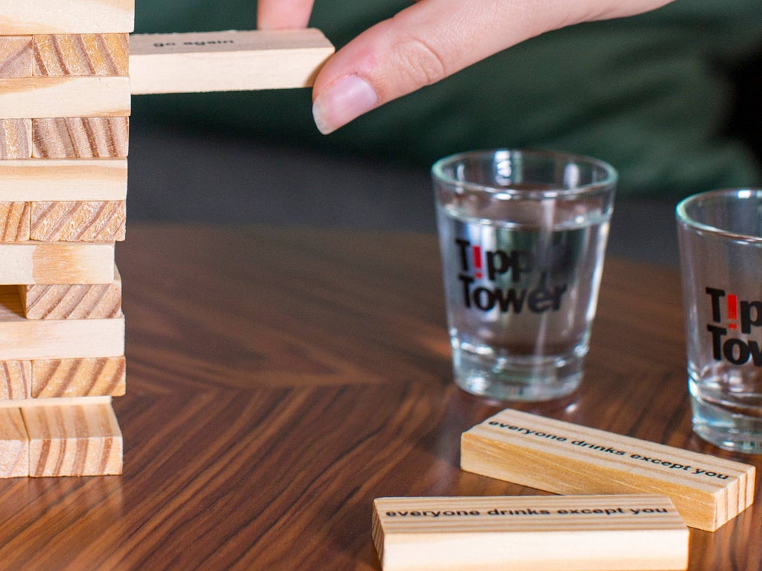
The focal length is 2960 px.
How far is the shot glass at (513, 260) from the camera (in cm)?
81.0
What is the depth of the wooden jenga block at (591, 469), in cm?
74.6
